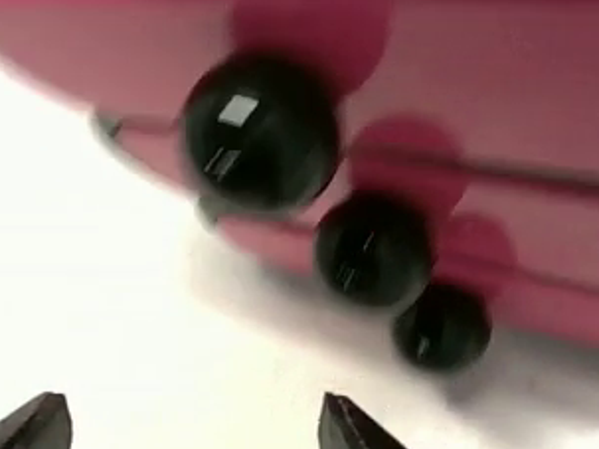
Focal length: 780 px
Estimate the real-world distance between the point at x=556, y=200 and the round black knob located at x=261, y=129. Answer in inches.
2.4 inches

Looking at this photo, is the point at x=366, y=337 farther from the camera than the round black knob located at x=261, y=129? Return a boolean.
True

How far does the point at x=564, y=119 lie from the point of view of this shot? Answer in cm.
I'd estimate 12.7 centimetres.

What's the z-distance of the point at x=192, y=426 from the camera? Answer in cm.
Somewhere near 30.3 centimetres.

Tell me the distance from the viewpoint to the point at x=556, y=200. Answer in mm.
Close to 157 millimetres.

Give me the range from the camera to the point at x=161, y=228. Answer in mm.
Its depth is about 354 millimetres.

